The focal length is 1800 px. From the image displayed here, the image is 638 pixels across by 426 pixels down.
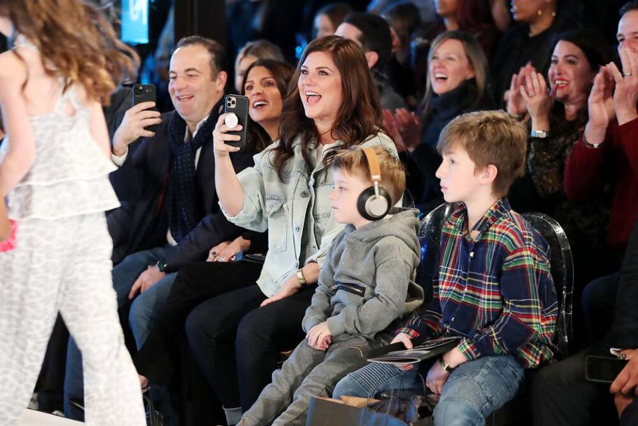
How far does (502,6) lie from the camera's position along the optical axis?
32.2 ft

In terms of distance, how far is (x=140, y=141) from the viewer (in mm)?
8711

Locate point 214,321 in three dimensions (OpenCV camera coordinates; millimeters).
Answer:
(-381, 398, 6574)

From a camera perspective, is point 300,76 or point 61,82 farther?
point 300,76

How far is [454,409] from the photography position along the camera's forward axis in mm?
4859

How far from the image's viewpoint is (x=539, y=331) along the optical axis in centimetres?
515

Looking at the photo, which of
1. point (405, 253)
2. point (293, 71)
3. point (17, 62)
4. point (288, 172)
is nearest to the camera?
point (17, 62)

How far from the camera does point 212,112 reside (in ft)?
26.5

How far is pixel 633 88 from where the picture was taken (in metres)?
6.39

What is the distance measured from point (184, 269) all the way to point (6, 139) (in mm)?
2197

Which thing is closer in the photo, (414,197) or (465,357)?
(465,357)

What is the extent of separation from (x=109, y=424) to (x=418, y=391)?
1.00m

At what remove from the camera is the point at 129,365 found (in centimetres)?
504

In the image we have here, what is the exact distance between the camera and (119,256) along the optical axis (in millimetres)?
8328

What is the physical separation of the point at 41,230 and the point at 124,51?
187 inches

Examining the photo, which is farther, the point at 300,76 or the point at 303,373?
the point at 300,76

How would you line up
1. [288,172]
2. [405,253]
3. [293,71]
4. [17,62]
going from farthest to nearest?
[293,71], [288,172], [405,253], [17,62]

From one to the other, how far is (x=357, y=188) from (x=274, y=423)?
2.83 ft

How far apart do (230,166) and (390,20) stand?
4504mm

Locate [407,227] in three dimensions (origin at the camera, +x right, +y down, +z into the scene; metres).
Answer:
(0.29, 0.05, 5.86)

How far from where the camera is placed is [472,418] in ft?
15.9

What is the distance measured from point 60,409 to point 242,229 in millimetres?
1084

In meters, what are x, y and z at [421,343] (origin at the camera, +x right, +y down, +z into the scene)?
(0.31, 0.39, 5.44)
